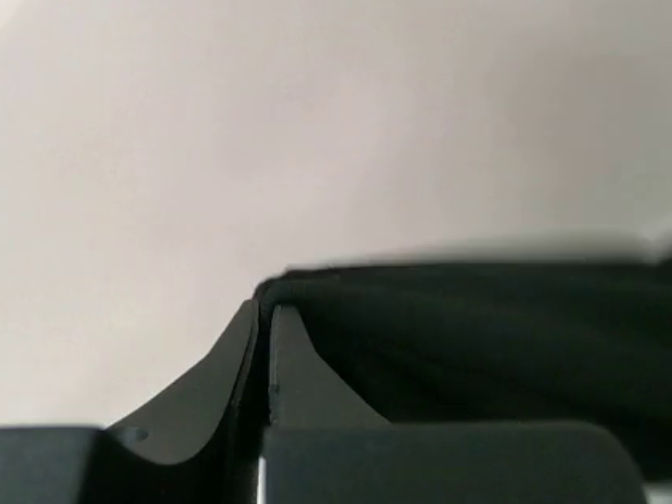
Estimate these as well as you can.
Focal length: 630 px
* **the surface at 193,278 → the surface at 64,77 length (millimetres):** 155
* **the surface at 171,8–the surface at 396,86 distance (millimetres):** 140
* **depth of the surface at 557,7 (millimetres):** 367
